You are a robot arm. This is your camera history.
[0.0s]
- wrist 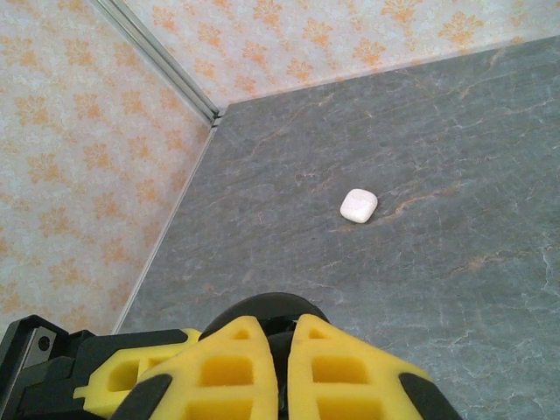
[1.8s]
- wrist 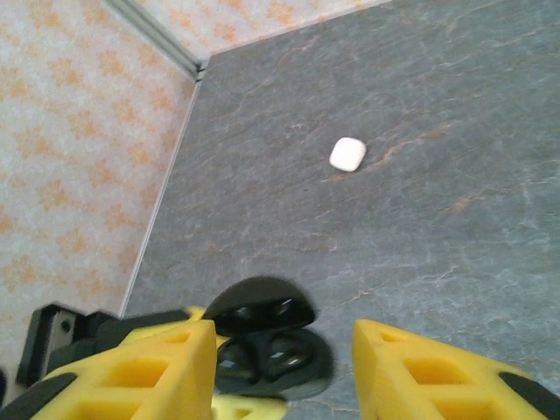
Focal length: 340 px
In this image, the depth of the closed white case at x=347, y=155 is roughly four hundred sixty-four millimetres.
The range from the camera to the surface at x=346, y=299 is four hundred fourteen millimetres.
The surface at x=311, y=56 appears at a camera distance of five hundred ninety-eight millimetres.
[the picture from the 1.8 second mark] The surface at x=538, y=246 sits three hundred thirty millimetres from the camera.
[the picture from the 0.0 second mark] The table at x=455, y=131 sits four hundred sixty-three millimetres from the camera.
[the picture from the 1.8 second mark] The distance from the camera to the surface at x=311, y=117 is five hundred forty-seven millimetres.
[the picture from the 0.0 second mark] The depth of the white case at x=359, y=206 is four hundred fifty-nine millimetres.
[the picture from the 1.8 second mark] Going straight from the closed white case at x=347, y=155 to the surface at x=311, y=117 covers one hundred eighteen millimetres.
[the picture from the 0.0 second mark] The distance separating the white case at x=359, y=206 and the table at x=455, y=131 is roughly one hundred sixty-seven millimetres.
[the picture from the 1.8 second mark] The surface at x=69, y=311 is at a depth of one hundred sixty-eight millimetres.
